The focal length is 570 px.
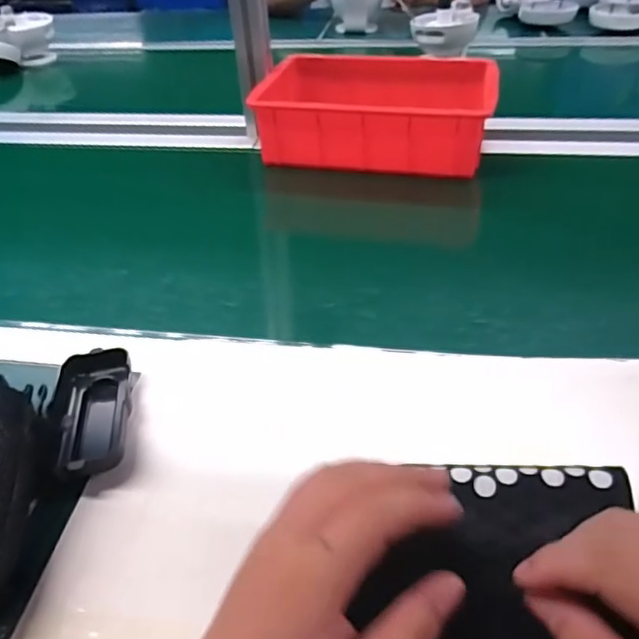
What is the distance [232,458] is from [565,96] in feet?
7.108

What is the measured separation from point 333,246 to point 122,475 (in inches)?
12.85

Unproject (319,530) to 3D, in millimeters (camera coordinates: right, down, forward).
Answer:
(0, 78, 211)

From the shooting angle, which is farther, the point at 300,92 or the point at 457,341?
the point at 300,92

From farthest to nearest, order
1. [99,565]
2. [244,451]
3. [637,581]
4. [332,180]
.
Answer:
[332,180], [244,451], [99,565], [637,581]

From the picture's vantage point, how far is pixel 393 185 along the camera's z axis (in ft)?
2.317

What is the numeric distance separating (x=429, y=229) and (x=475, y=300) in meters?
0.162

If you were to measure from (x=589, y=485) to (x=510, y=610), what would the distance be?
0.235ft

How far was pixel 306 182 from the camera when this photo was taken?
0.719m

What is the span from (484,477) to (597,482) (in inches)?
2.05

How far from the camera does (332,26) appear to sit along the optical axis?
123.3 cm

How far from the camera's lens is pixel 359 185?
2.333 feet

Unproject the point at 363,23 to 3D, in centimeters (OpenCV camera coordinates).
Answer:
(9.1, -61.1, 118.0)

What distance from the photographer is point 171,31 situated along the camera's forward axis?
7.565 feet

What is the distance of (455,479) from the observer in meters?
0.279

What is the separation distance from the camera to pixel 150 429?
40.3 centimetres

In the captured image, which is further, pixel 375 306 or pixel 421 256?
pixel 421 256

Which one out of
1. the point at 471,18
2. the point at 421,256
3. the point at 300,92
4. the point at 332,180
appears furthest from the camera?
the point at 471,18

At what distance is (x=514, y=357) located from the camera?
43.9 cm

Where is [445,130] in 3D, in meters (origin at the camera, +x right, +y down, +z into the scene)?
(0.145, -0.216, 0.654)

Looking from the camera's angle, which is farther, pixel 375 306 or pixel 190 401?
pixel 375 306

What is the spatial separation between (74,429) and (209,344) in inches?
4.74

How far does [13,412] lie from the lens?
0.346 metres
